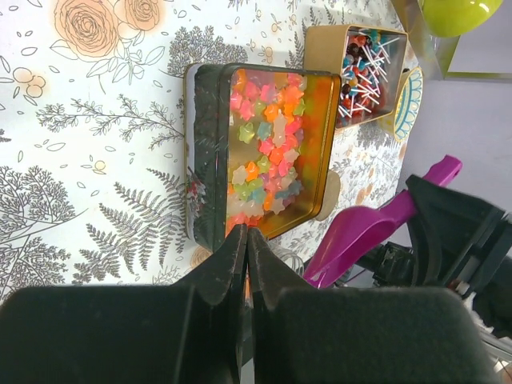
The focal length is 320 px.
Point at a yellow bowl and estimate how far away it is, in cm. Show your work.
Position in the image: (406, 115)
Endpoints: (390, 134), (422, 71)
Size in the image = sqrt((422 - 390)**2 + (134 - 71)**2) = 71 px
Real size ~ 12.4 cm
Depth = focal length * real size / size in the image = 320 * 12.4 / 71 = 55.9 cm
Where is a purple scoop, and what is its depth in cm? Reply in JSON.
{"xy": [360, 227], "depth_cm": 29.5}
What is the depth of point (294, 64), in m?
0.36
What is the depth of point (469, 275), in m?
0.26
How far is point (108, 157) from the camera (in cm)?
23.3
